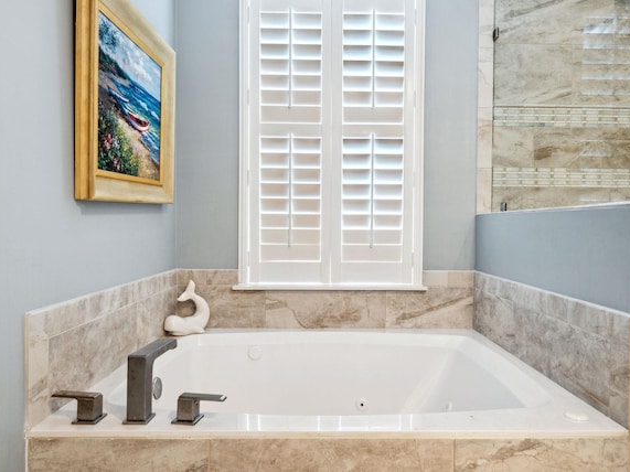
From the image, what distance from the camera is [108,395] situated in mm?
1531

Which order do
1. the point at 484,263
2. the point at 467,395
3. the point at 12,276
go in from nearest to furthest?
1. the point at 12,276
2. the point at 467,395
3. the point at 484,263

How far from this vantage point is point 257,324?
2497mm

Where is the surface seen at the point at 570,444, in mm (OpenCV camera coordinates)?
(672, 549, 1247)

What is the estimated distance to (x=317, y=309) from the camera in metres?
2.49

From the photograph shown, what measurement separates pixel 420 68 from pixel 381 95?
248mm

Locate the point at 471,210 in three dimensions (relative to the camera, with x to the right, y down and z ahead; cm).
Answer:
(83, -14, 252)

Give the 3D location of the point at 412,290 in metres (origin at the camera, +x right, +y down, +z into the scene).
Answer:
(0.51, 0.28, 2.49)

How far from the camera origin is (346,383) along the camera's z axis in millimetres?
2263

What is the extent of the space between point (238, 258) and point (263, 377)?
2.04ft

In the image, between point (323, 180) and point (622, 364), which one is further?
point (323, 180)

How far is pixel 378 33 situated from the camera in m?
2.46

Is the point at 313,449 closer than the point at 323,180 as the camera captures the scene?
Yes

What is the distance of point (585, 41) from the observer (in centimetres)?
214

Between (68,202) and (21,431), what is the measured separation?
65 centimetres

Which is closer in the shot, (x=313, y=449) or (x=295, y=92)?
(x=313, y=449)

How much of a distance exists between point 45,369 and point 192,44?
1796 millimetres

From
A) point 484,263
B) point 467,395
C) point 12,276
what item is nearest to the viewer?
point 12,276

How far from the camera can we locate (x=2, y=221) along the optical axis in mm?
1162

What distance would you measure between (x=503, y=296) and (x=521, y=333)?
0.74 ft

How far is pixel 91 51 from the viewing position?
1509mm

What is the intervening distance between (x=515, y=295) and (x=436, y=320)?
0.59 metres

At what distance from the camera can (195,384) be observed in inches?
84.9
